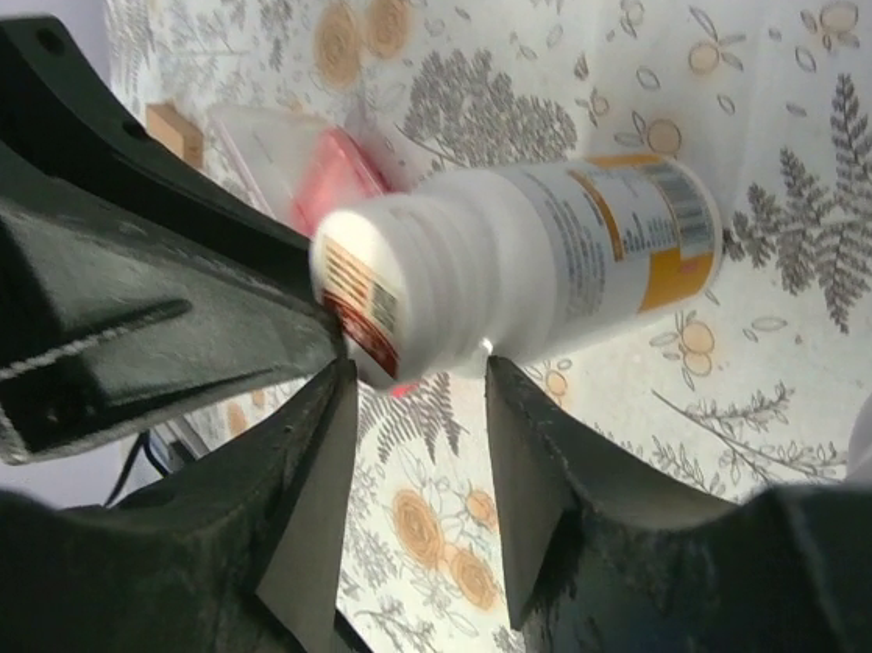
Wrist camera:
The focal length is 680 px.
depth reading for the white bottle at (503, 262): 14cm.
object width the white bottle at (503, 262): 4cm.
